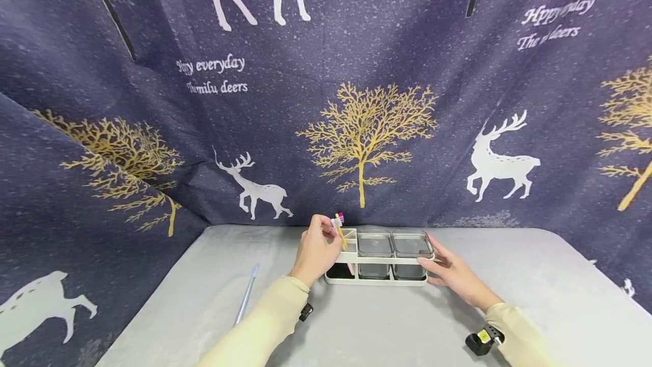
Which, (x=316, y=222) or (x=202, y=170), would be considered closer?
(x=316, y=222)

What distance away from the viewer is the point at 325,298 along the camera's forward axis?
1.658 feet

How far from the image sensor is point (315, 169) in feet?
1.707

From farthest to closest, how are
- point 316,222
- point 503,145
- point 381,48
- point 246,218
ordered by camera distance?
point 246,218 > point 503,145 > point 316,222 > point 381,48

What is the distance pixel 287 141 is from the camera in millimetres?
482

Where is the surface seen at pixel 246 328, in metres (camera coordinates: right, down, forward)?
(-0.113, 0.224, 0.333)

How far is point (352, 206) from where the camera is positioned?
649 mm

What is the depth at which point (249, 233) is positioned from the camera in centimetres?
70.5

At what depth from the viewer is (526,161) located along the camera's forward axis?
54.1 cm

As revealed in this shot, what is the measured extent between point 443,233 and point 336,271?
1.073 ft

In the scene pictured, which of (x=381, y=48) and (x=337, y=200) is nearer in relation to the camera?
(x=381, y=48)

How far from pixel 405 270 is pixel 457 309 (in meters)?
0.119

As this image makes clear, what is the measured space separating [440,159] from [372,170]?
0.152m

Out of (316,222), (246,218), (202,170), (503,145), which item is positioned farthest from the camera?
(246,218)

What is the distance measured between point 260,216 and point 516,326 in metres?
0.584

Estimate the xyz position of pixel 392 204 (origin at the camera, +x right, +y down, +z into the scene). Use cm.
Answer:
(17.2, 6.0, 62.9)

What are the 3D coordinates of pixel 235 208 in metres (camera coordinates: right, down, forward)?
(-0.253, 0.074, 0.654)

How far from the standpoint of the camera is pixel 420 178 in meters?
0.564

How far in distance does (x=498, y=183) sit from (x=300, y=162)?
1.587ft

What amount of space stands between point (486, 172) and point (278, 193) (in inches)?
19.86

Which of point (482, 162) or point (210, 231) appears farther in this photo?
point (210, 231)

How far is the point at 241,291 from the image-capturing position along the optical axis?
52.0cm

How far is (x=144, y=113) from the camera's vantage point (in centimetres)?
47.0
